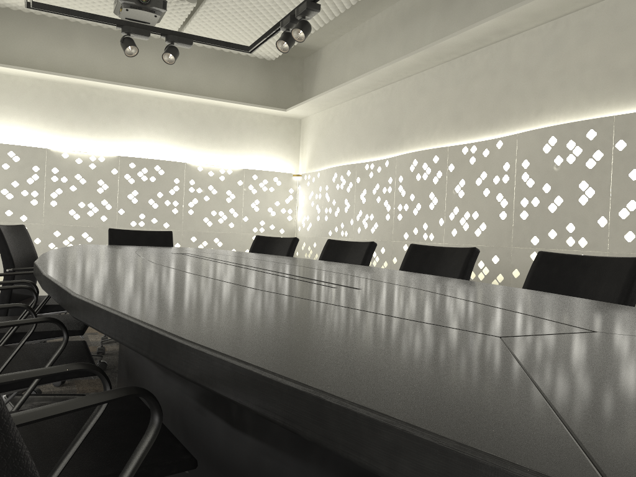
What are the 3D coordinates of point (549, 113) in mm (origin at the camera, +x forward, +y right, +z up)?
(3037, 1279, 690)

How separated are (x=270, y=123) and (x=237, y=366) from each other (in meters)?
5.48

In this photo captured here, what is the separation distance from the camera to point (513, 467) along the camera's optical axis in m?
0.29

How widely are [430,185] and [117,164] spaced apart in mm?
2858

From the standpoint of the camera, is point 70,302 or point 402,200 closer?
point 70,302

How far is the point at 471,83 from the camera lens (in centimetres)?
361

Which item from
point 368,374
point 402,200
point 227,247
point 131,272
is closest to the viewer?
point 368,374

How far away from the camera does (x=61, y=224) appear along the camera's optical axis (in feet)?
15.7

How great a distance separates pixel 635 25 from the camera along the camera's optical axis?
8.59 ft

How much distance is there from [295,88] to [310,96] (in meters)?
0.25

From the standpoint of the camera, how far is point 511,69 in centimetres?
330

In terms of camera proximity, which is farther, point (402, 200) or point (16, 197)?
point (16, 197)

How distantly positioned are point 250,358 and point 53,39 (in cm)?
524

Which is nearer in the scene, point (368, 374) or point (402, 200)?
point (368, 374)

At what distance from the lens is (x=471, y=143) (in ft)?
11.5

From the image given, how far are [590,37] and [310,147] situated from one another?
3251 millimetres

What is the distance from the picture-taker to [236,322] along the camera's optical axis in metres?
0.70

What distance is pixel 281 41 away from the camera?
10.9 ft

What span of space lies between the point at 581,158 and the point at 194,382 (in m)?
2.70

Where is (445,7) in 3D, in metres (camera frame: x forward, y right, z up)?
(3.87, 0.90, 1.62)

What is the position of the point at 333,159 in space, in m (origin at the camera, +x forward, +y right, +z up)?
(5.26, 0.15, 0.75)

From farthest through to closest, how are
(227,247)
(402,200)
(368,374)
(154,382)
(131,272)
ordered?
(227,247) > (402,200) > (154,382) > (131,272) > (368,374)

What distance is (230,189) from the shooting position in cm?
548
